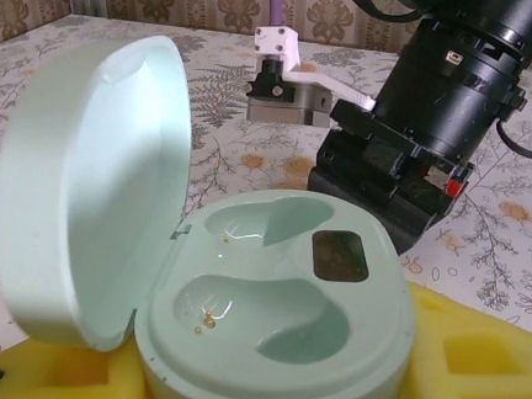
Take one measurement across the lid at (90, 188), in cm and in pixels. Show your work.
Real span ≈ 3.9 cm
Opposite edges: (72, 343), (108, 41)
Span in the image = sqrt((108 - 72)^2 + (343 - 41)^2) = 304 px
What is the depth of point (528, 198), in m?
0.362
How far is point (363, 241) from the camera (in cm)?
8.2
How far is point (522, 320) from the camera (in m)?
0.264
